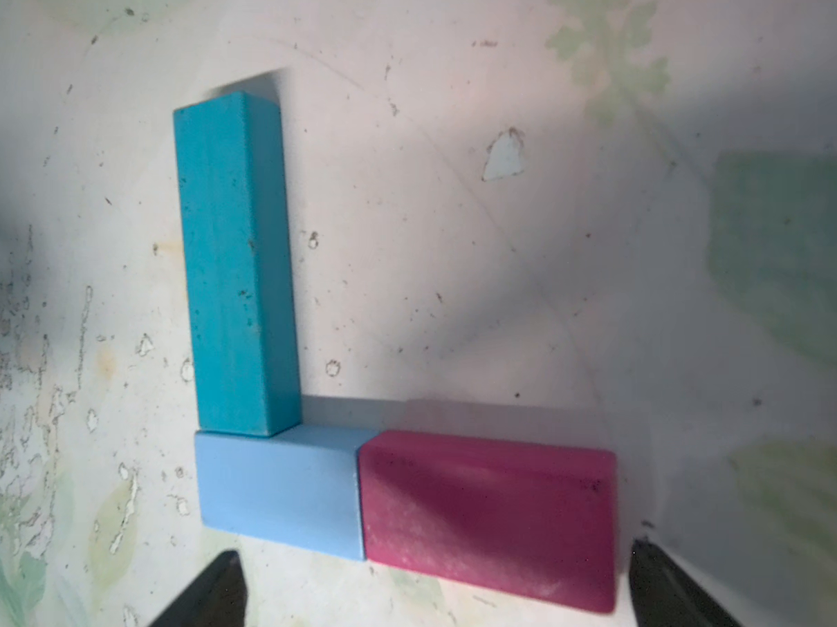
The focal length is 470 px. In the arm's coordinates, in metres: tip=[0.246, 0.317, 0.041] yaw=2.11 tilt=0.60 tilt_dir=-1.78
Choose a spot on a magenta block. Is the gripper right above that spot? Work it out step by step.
Magenta block: at (488, 516)
Spot straight below the gripper: (466, 529)
Gap right in the picture ≈ 0.006 m
Gap up in the picture ≈ 0.004 m
Picture right, in the arm's axes = (cos(yaw), sin(yaw)) = (cos(2.11), sin(2.11)) = (-0.513, 0.858)
Picture up, in the arm's axes = (-sin(yaw), cos(yaw)) = (-0.858, -0.513)
Move = gap right · picture right + gap up · picture up = 0.006 · (-0.513, 0.858) + 0.004 · (-0.858, -0.513) = (-0.007, 0.003) m
New position = tip + move = (0.246, 0.317) + (-0.007, 0.003) = (0.239, 0.320) m
Distance to move = √((-0.007)² + 0.003²) = 0.008 m
Lined up (within 0.02 m)? 0.008 < 0.02, so yes
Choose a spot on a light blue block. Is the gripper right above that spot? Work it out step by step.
Light blue block: at (280, 491)
Spot straight below the gripper: (466, 529)
Gap right in the picture ≈ -0.053 m
Gap up in the picture ≈ -0.003 m
Picture right, in the arm's axes = (cos(yaw), sin(yaw)) = (cos(2.11), sin(2.11)) = (-0.513, 0.858)
Picture up, in the arm's axes = (-sin(yaw), cos(yaw)) = (-0.858, -0.513)
Move = gap right · picture right + gap up · picture up = -0.053 · (-0.513, 0.858) + (-0.003) · (-0.858, -0.513) = (0.030, -0.044) m
New position = tip + move = (0.246, 0.317) + (0.030, -0.044) = (0.276, 0.273) m
Distance to move = √(0.030² + (-0.044)²) = 0.053 m
Lined up (within 0.02 m)? 0.053 ≥ 0.02, so no
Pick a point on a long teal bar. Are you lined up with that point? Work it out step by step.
Long teal bar: at (236, 265)
Spot straight below the gripper: (466, 529)
Gap right in the picture ≈ -0.066 m
Gap up in the picture ≈ 0.055 m
Picture right, in the arm's axes = (cos(yaw), sin(yaw)) = (cos(2.11), sin(2.11)) = (-0.513, 0.858)
Picture up, in the arm's axes = (-sin(yaw), cos(yaw)) = (-0.858, -0.513)
Move = gap right · picture right + gap up · picture up = -0.066 · (-0.513, 0.858) + 0.055 · (-0.858, -0.513) = (-0.013, -0.085) m
New position = tip + move = (0.246, 0.317) + (-0.013, -0.085) = (0.233, 0.232) m
Distance to move = √((-0.013)² + (-0.085)²) = 0.086 m
Lined up (within 0.02 m)? 0.086 ≥ 0.02, so no
